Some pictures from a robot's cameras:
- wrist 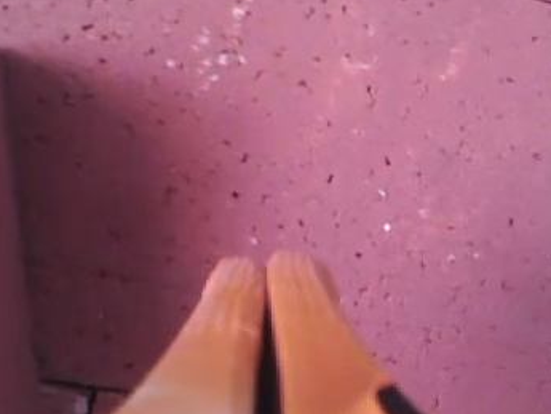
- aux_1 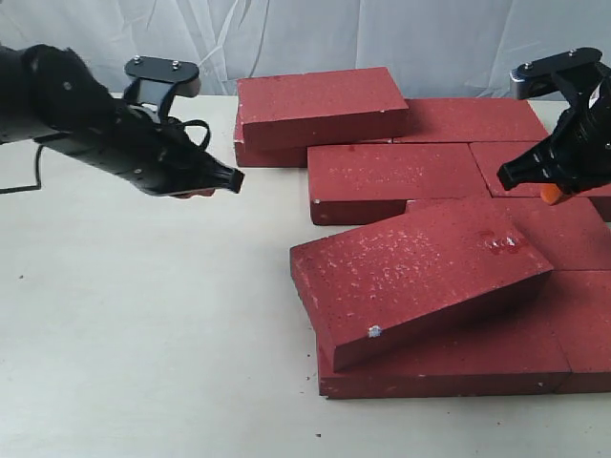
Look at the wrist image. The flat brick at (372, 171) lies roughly 88 millimeters from the fingertips.
